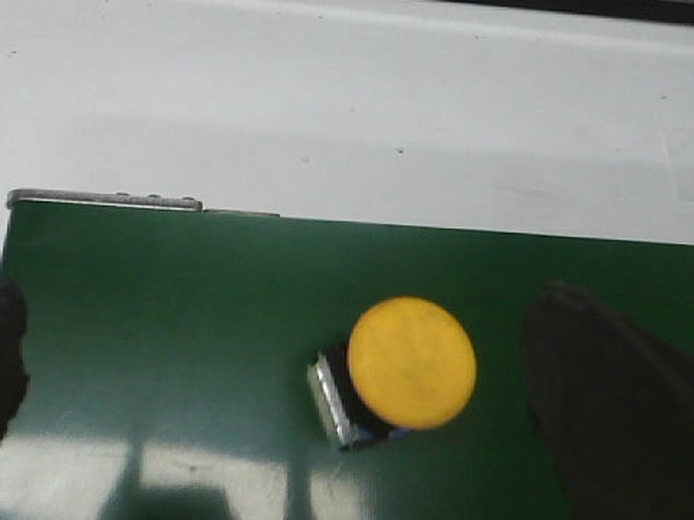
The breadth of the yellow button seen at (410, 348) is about 4.1 cm.
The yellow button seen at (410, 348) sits 23.0 cm from the camera.
